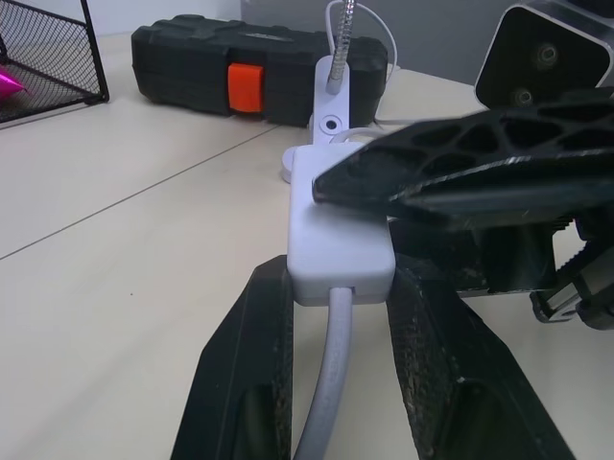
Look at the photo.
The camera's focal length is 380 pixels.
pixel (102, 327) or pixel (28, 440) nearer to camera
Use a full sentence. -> Looking at pixel (102, 327) and pixel (28, 440), the camera sits closer to pixel (28, 440).
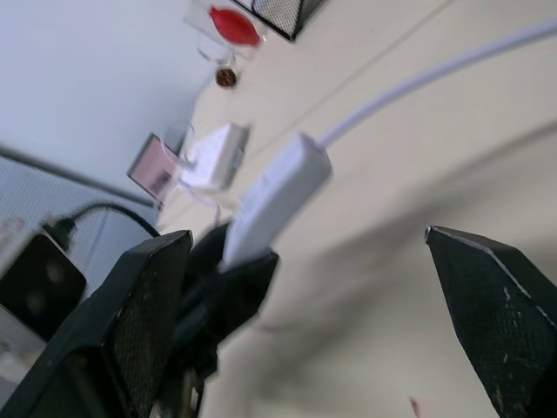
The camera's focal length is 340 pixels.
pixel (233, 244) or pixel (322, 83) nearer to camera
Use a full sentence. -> Looking at pixel (233, 244) and pixel (322, 83), the camera sits closer to pixel (233, 244).
